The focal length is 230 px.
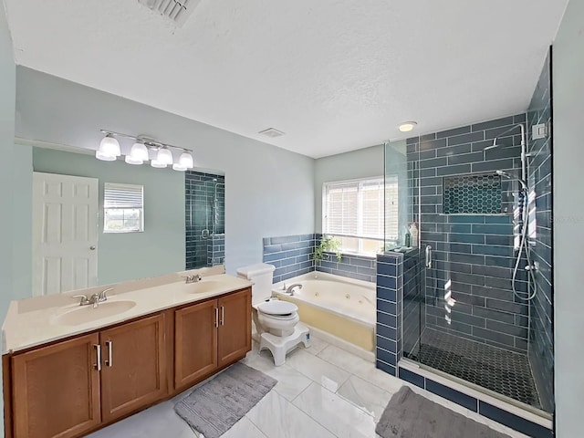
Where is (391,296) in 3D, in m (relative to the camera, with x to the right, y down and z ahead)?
(0.94, 0.73, 2.23)

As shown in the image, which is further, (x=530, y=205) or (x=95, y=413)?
(x=530, y=205)

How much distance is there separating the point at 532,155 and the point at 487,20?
1450mm

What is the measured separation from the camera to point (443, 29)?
1249mm

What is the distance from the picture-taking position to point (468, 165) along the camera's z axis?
262 centimetres

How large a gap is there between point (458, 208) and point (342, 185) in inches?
62.4

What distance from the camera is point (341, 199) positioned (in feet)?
12.4

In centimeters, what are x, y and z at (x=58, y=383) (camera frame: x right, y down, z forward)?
(-134, 94, 135)

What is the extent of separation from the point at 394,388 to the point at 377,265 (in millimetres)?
1044

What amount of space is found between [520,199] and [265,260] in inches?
113

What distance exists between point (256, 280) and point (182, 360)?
118 cm

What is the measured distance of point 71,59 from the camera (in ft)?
4.95

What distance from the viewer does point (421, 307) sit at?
2770 mm

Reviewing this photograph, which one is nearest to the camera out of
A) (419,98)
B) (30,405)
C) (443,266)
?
(30,405)

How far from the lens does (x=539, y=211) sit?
179 centimetres

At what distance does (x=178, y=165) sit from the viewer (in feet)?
7.69

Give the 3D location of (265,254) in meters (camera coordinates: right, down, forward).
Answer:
(-0.37, 0.48, 3.24)

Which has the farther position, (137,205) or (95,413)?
(137,205)

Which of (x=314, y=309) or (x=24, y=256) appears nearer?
(x=24, y=256)

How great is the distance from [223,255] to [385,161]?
208cm

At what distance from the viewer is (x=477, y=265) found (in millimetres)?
2598

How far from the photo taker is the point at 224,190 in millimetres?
2756

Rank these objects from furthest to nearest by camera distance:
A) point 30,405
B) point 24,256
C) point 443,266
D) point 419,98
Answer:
point 443,266
point 419,98
point 24,256
point 30,405
